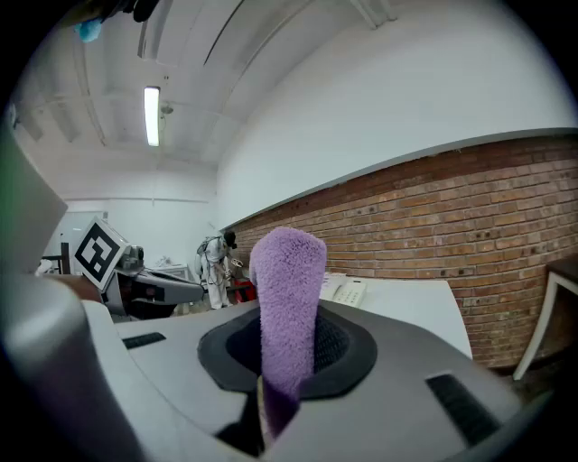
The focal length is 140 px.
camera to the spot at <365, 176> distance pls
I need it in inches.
32.4 in.
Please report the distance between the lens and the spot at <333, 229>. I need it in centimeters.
It's 102.1 cm away.
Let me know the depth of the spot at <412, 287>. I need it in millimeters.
The depth is 533 mm.
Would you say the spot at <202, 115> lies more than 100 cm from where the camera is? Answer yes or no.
Yes
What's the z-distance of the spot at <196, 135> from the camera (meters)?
Approximately 2.116 m.
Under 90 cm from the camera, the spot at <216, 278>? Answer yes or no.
No
